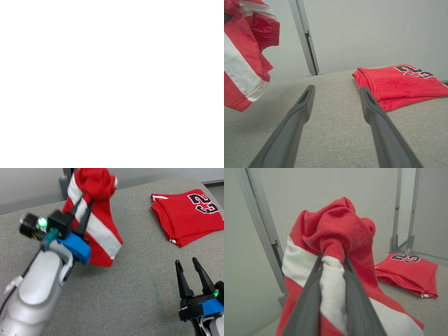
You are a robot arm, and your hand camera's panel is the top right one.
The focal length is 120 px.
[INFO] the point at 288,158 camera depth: 5.6 centimetres
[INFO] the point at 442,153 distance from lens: 15.5 centimetres
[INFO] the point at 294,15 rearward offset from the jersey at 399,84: 29.0 centimetres
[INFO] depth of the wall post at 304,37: 61.9 centimetres
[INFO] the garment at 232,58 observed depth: 17.1 centimetres
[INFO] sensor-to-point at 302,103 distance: 8.4 centimetres
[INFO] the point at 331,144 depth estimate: 19.0 centimetres
